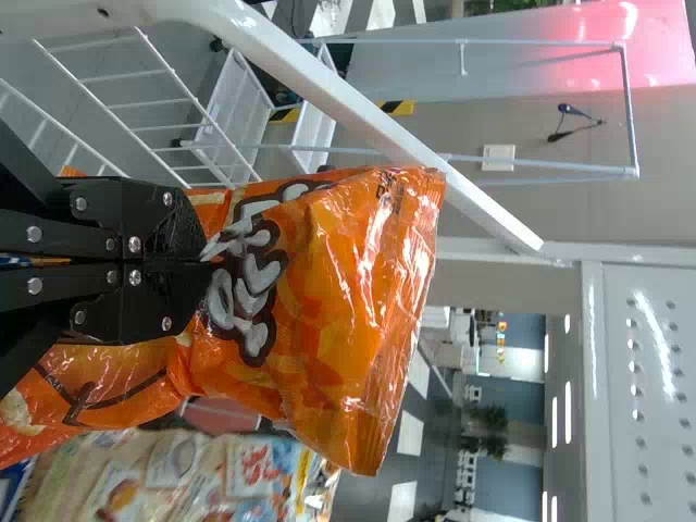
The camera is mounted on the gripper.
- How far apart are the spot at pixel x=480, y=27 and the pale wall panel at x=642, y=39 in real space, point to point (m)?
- around 0.69 m
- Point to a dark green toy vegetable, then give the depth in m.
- dark green toy vegetable not visible
